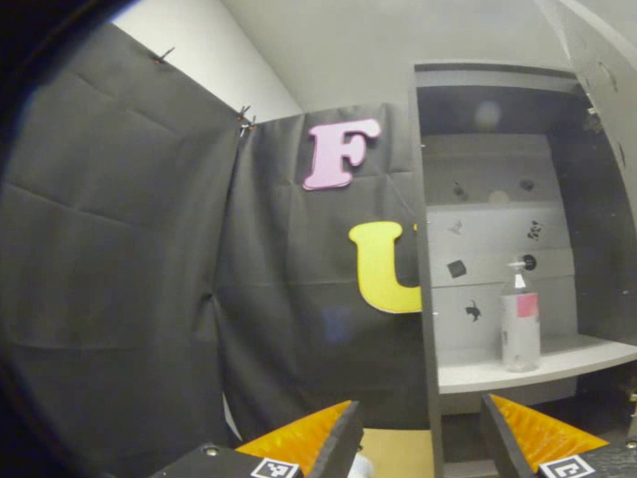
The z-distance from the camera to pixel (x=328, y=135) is 117.5 centimeters.
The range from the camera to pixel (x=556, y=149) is 54.0 centimeters.
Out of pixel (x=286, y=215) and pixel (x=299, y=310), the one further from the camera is pixel (x=286, y=215).
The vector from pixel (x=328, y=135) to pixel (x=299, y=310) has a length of 80.5 centimeters.
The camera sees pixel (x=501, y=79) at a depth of 42.4 centimeters.
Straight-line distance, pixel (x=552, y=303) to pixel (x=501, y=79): 61.3 centimeters.
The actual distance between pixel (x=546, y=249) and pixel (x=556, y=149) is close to 32.3 centimeters.
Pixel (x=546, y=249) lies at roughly 54.4 centimeters from the camera.
